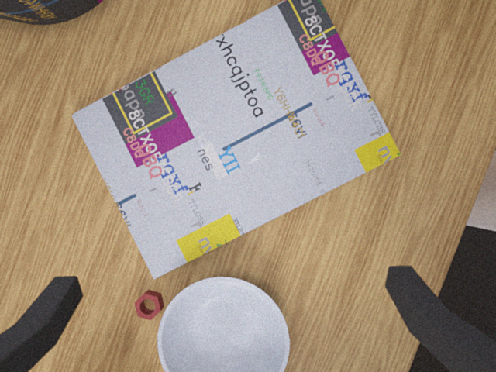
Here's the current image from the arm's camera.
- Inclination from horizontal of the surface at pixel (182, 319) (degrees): 47
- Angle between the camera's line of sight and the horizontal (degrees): 87
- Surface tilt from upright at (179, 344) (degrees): 41
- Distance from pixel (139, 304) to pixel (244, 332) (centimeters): 8.6
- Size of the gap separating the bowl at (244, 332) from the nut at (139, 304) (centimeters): 1.3
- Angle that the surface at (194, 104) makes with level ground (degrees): 0
